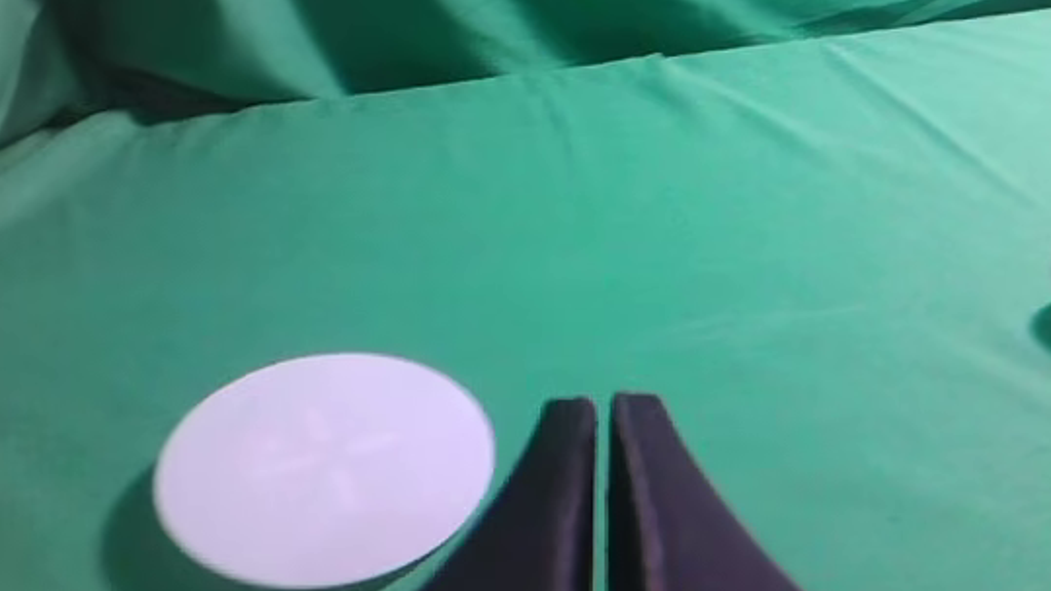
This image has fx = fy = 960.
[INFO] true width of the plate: 0.119 m
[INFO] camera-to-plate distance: 0.354 m
